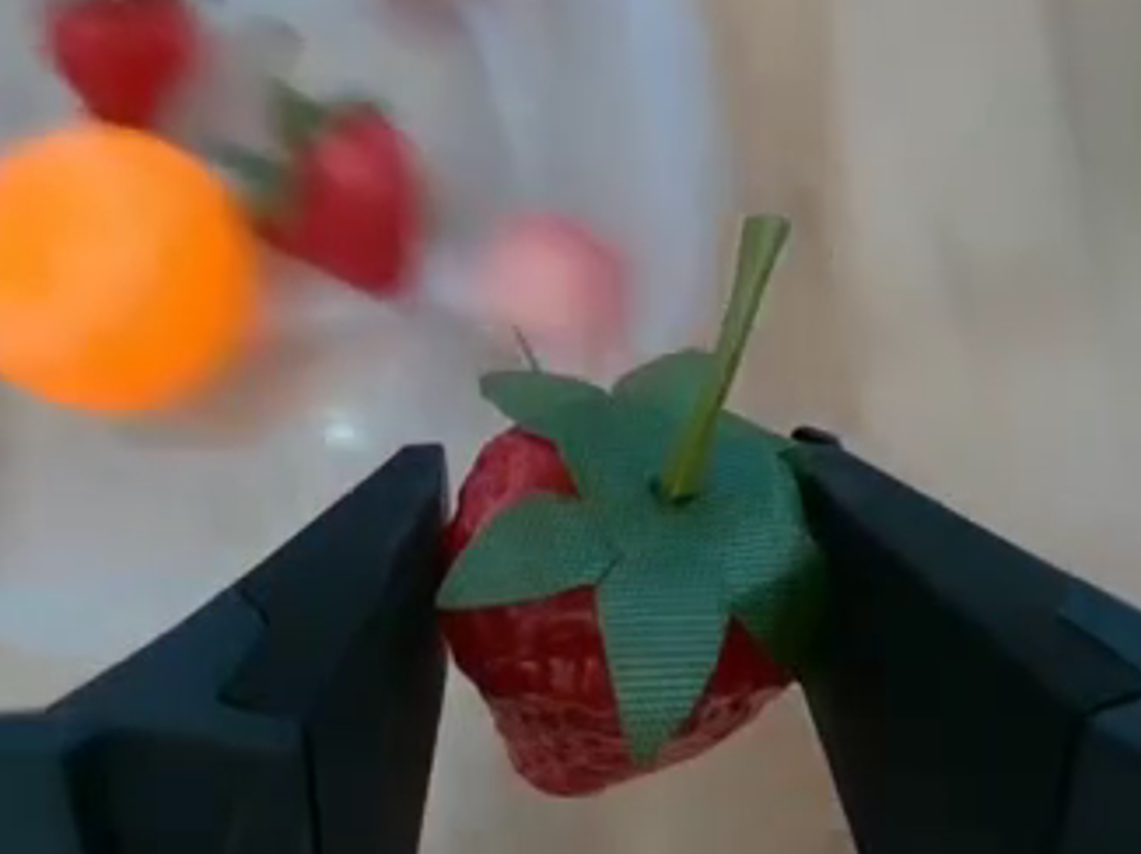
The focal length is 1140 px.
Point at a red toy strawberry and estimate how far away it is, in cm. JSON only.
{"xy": [621, 600], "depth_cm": 8.1}
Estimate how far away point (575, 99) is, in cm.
23.8
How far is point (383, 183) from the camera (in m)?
0.208
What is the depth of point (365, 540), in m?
0.083
